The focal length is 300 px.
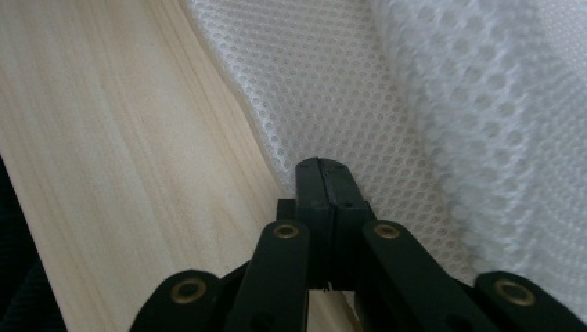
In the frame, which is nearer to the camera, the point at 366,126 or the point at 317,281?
the point at 317,281

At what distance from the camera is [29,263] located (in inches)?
5.68

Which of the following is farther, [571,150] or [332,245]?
[571,150]

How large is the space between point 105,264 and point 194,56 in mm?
86

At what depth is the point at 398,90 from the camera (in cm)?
11.5

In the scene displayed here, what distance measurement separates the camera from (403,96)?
113mm

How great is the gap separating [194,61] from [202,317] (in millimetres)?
103

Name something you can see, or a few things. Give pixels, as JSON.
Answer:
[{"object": "mesh cloth", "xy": [360, 90]}]

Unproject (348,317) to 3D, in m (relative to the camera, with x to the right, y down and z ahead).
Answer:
(0.020, 0.054, 0.106)

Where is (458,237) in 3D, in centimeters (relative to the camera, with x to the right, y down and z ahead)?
(5.4, 2.3, 9.7)

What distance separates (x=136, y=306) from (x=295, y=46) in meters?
0.114

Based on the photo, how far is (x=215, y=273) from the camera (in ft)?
0.357

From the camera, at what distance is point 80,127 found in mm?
117

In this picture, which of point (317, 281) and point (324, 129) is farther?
point (324, 129)

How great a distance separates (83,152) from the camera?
0.379 feet

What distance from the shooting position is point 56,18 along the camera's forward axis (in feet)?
0.406

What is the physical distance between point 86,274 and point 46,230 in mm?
23

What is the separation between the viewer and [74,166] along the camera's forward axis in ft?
0.376
